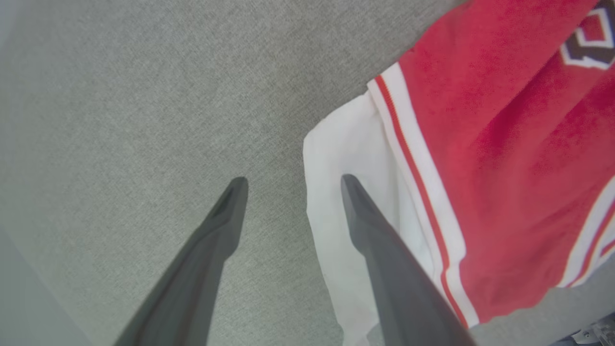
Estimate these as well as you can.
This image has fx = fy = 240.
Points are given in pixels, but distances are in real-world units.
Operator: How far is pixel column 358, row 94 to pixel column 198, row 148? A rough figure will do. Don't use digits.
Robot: eleven centimetres
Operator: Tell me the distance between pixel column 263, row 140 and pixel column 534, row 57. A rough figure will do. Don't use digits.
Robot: fourteen centimetres
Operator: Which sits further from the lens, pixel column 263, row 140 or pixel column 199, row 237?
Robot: pixel column 263, row 140
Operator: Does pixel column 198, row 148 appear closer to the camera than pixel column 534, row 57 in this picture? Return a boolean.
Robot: false
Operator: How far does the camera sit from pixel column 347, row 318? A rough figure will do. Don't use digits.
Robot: seventeen centimetres
